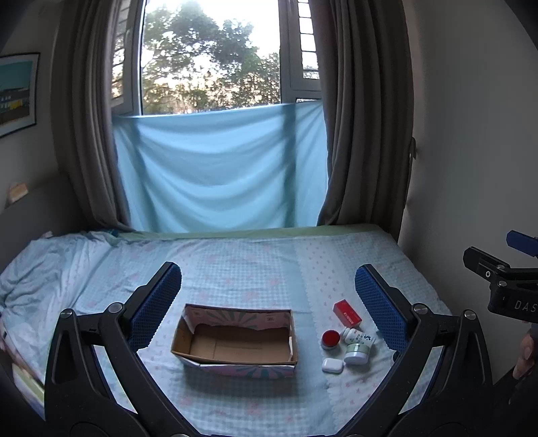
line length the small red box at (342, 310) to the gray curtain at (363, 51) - 1.05 m.
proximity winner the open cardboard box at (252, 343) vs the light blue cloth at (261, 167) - The open cardboard box.
